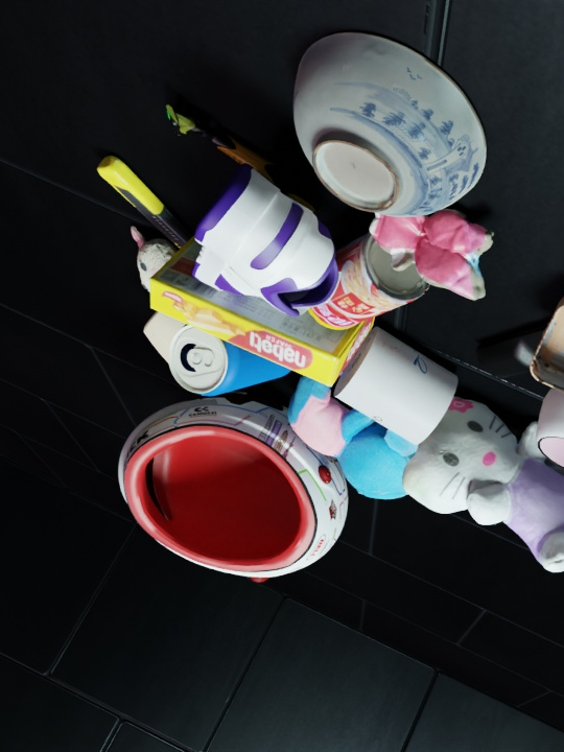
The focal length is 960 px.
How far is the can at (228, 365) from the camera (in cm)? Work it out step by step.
Edge pixels: (178, 331), (282, 377)
Real size ≈ 11.9 cm
Size in pixels = sqrt((282 - 178)^2 + (377 - 331)^2) = 114 px
Distance from the camera = focal length * real size / size in pixels = 960 * 11.9 / 114 = 100.2 cm
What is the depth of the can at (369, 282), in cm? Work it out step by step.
Edge pixels: (317, 321), (412, 259)
Real size ≈ 9.7 cm
Size in pixels = sqrt((412 - 317)^2 + (321 - 259)^2) = 113 px
Distance from the camera = focal length * real size / size in pixels = 960 * 9.7 / 113 = 82.4 cm
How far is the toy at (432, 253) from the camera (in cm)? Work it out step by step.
Edge pixels: (370, 225), (485, 292)
Real size ≈ 10.4 cm
Size in pixels = sqrt((485 - 370)^2 + (292 - 225)^2) = 133 px
Distance from the camera = focal length * real size / size in pixels = 960 * 10.4 / 133 = 75.1 cm
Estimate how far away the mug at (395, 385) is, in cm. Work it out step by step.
Edge pixels: (353, 358), (444, 416)
Real size ≈ 11.2 cm
Size in pixels = sqrt((444 - 353)^2 + (416 - 358)^2) = 108 px
Distance from the camera = focal length * real size / size in pixels = 960 * 11.2 / 108 = 99.6 cm
